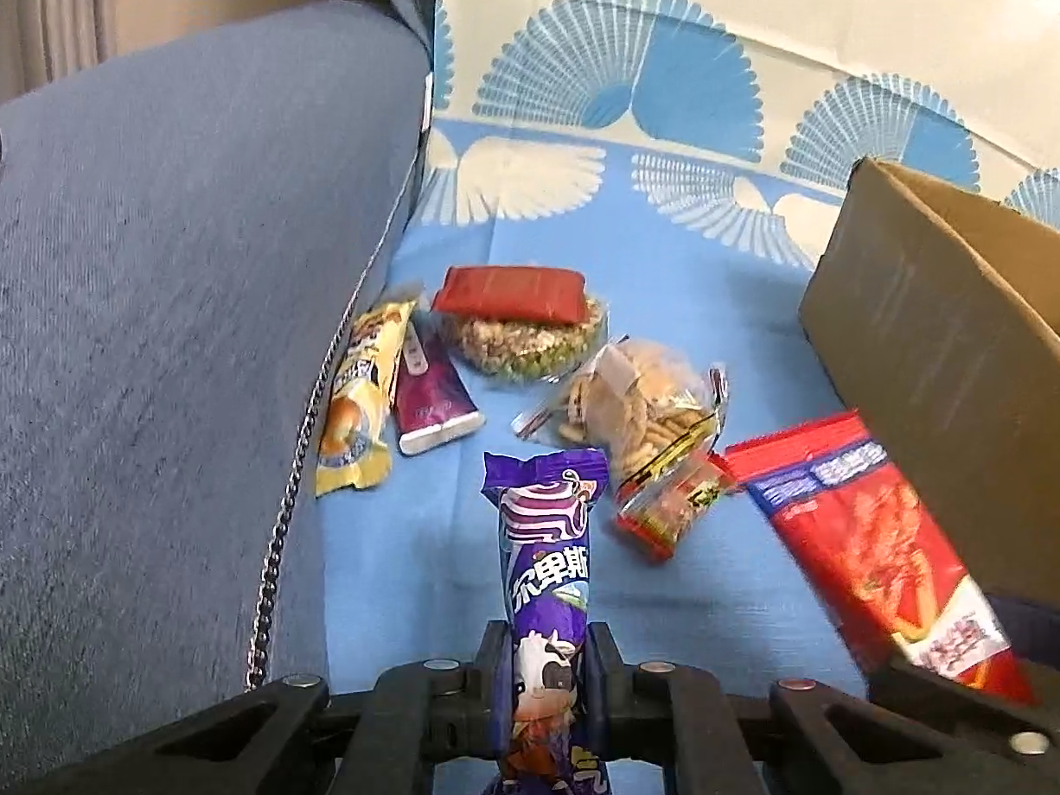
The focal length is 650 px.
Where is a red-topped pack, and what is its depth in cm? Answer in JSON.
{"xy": [508, 293], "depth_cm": 33.0}
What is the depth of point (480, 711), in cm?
10.0
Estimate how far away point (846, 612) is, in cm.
15.3
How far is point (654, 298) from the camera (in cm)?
41.9
